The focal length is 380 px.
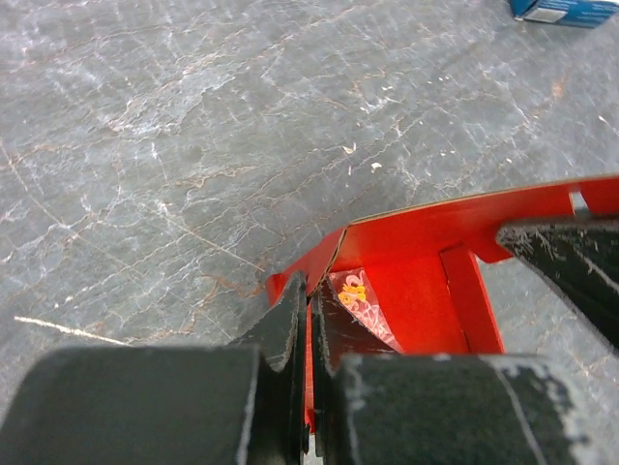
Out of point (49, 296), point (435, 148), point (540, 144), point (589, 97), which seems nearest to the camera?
point (49, 296)

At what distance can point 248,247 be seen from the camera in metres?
0.257

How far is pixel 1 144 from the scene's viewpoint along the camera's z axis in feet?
0.776

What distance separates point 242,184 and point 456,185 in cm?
17.6

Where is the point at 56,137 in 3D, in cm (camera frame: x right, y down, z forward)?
(-17.0, -6.3, 24.6)

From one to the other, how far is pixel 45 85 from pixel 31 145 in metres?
0.045

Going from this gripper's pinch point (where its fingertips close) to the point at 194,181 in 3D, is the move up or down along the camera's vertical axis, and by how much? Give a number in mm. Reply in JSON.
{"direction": "up", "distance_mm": 55}

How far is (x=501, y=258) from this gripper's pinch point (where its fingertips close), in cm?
12.5

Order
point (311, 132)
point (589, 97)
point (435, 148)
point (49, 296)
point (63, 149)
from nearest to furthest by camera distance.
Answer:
point (49, 296)
point (63, 149)
point (311, 132)
point (435, 148)
point (589, 97)

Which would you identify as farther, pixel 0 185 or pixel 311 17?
pixel 311 17

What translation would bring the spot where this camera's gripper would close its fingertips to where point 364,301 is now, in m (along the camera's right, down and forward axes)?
(0.034, 0.025, 0.099)

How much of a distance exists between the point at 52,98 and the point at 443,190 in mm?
293

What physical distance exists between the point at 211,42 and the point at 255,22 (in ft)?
0.142

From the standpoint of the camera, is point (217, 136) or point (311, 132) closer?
point (217, 136)

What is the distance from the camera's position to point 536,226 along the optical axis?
181mm

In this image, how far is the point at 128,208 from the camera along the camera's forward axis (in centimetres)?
24.5

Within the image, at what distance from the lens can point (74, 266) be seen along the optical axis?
8.97 inches

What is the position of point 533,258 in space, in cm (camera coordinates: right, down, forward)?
(10.8, 1.2, 18.7)

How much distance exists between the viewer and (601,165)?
365 millimetres

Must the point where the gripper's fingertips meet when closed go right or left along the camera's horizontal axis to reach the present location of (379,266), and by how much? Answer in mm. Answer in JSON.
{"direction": "right", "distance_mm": 45}

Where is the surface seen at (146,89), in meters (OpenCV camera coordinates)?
(-0.122, -0.103, 0.271)

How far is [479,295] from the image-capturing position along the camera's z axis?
254mm

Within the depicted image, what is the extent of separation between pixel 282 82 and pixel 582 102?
312 millimetres

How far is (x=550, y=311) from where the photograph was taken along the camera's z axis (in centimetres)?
30.4

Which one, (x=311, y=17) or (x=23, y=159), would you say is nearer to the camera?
(x=23, y=159)

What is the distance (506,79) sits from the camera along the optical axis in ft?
1.198

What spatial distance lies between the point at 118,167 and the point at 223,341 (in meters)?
0.213
